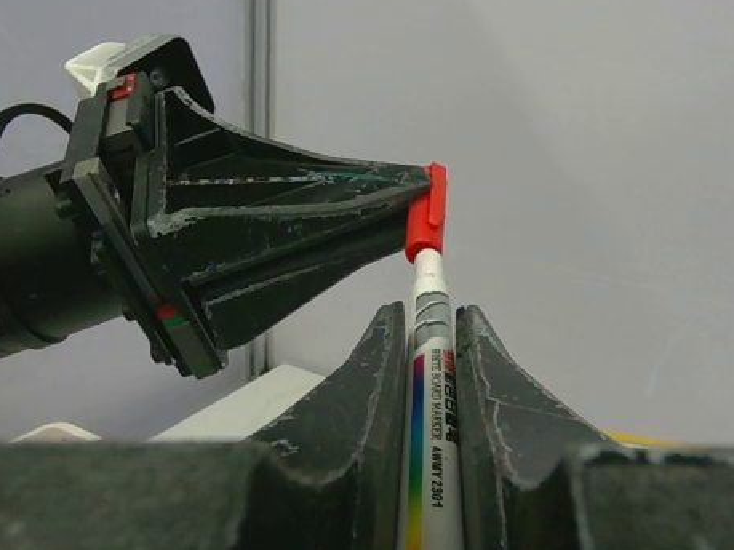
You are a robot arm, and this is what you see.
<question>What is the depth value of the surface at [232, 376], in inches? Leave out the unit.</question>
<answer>41.4</answer>
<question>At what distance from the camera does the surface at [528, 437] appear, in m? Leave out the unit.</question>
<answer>0.078</answer>
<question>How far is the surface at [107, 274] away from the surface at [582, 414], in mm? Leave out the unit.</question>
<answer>725</answer>
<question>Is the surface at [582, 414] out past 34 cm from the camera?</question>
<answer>yep</answer>
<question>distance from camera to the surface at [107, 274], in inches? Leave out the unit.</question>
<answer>8.6</answer>
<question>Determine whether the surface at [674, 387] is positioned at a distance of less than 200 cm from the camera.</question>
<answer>yep</answer>
